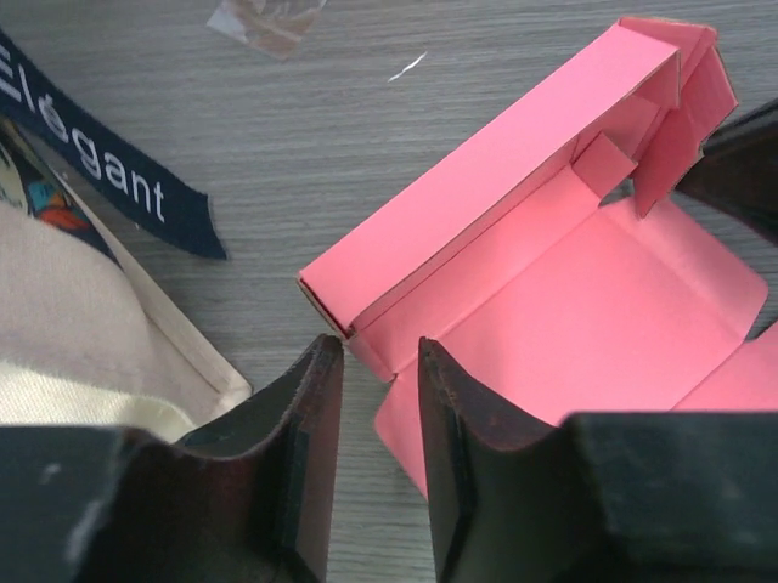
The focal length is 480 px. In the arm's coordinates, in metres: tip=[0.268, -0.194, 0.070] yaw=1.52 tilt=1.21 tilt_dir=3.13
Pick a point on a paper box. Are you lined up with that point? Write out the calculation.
Paper box: pixel (576, 304)
Where the gripper would land, going straight down: (393, 377)
Offset right in the image: about 0.077 m
Offset up in the image: about 0.028 m
Image right, in the arm's axes = (cos(yaw), sin(yaw)) = (cos(1.52), sin(1.52)) = (0.051, 0.999)
Image up, in the arm's axes = (-sin(yaw), cos(yaw)) = (-0.999, 0.051)
Move = offset right * image right + offset up * image up = 0.077 * (0.051, 0.999) + 0.028 * (-0.999, 0.051) = (-0.024, 0.078) m
New position = tip + move = (0.268, -0.194) + (-0.024, 0.078) = (0.244, -0.116) m
Distance to move = sqrt((-0.024)^2 + 0.078^2) = 0.082 m
Lined up (within 0.02 m)? 0.082 >= 0.02, so no
